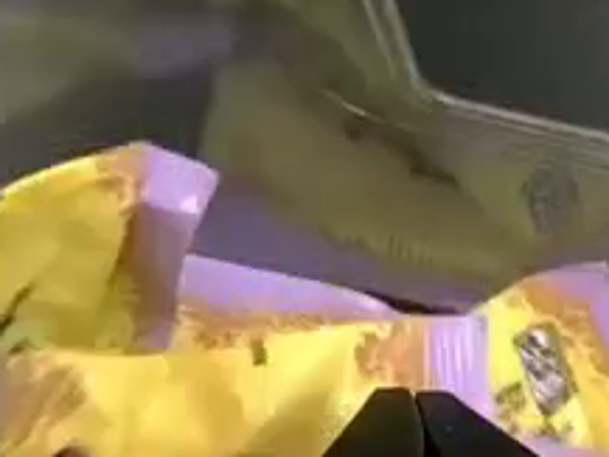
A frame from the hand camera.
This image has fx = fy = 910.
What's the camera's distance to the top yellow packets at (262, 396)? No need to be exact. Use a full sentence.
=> The range from the camera to the top yellow packets at (262, 396) is 11 cm.
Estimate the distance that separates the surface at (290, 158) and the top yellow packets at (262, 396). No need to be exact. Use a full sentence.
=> As the crow flies, the surface at (290, 158) to the top yellow packets at (262, 396) is 7 cm.
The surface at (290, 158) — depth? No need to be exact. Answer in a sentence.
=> The camera's distance to the surface at (290, 158) comes out to 18 cm.
